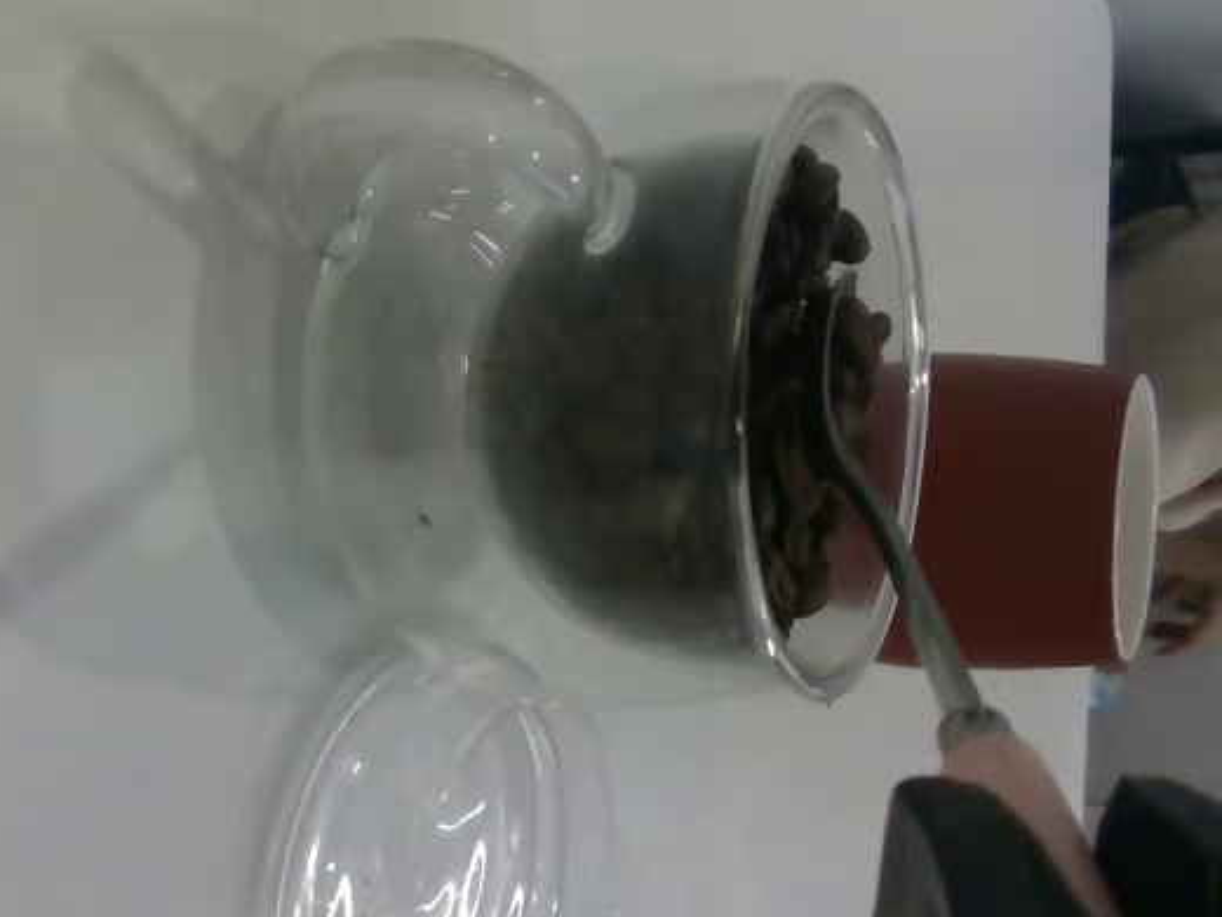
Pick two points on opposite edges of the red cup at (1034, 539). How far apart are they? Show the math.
Actual span ~ 8.2 cm
Endpoints: (1025, 665), (1047, 360)
Span in the image = sqrt((1047 - 1025)**2 + (665 - 360)**2) = 306 px
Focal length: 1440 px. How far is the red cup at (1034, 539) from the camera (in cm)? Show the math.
Distance from the camera = focal length * actual span / span in the image = 1440 * 8.2 / 306 = 38.6 cm
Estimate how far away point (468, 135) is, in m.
0.268
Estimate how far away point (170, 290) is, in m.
0.206
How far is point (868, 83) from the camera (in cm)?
46.9
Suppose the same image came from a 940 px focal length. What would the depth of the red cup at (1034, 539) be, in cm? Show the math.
Distance from the camera = focal length * actual span / span in the image = 940 * 8.2 / 306 = 25.2 cm
